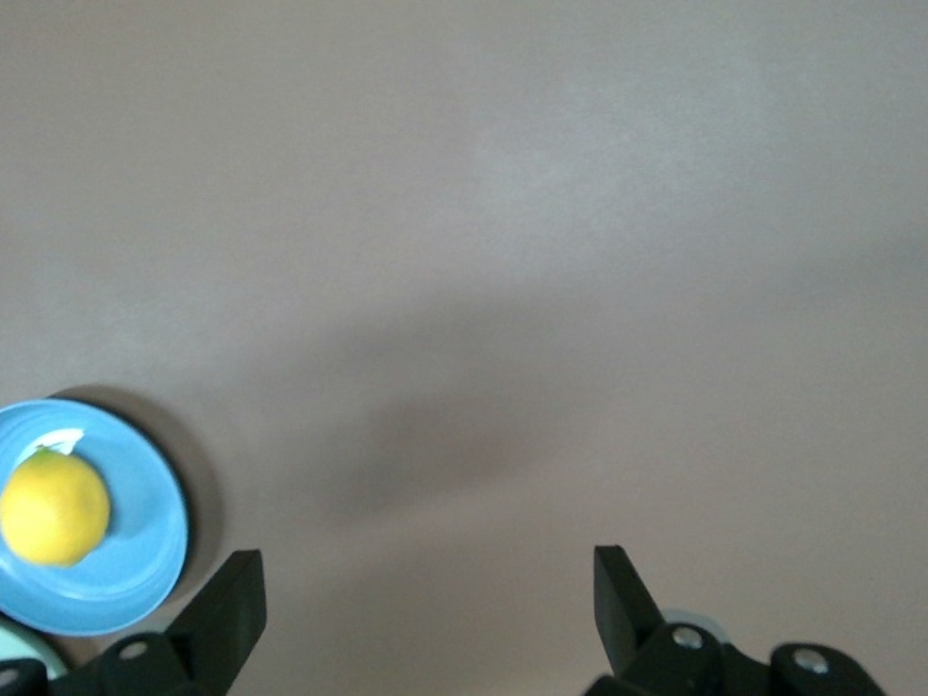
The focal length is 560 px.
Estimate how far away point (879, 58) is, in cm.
36.4
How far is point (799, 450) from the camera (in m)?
0.41
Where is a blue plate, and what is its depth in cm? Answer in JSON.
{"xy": [141, 566], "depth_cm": 46.0}
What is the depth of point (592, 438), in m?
0.42
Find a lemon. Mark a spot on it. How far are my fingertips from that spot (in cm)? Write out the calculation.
Where the fingertips would meet: pixel (430, 554), depth ≈ 16.4 cm
Lemon: pixel (54, 506), depth ≈ 40.4 cm
Ahead = object depth - fingertip depth = 40.4 - 16.4 = 24.0 cm
Right of the fingertips ≈ -28.9 cm
Down from the fingertips ≈ 5.4 cm
Straight-line distance = sqrt(ahead^2 + right^2 + down^2) = sqrt(24.0^2 + (-28.9)^2 + 5.4^2) = 38.0 cm
